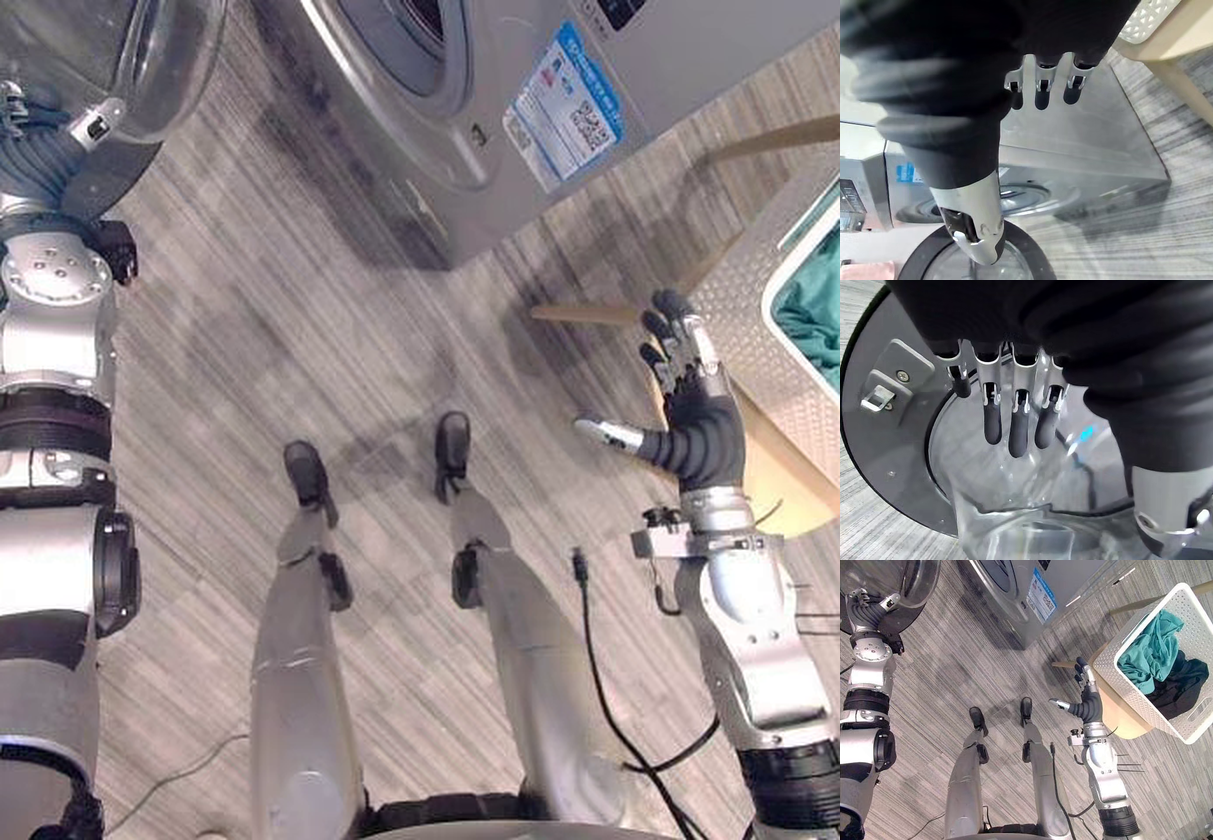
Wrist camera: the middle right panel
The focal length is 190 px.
<question>Is the surface at (1021, 357) more in the foreground than the metal bracket at (877, 393)? (yes/no)</question>
<answer>Yes.</answer>
<question>between the surface at (981, 328) and the surface at (875, 387) which is further from camera</question>
<answer>The surface at (875, 387).</answer>
<question>Find the distance between the surface at (964, 378) and the camera. Roughly is fine.</question>
<answer>That's 138 mm.</answer>
<question>How far is the surface at (966, 321) from where the picture was taken? Roughly is fine.</question>
<answer>About 76 mm from the camera.</answer>
<question>Is it the surface at (840, 452) or the surface at (1140, 421) that's farther from the camera?</question>
<answer>The surface at (840, 452), I'd say.</answer>
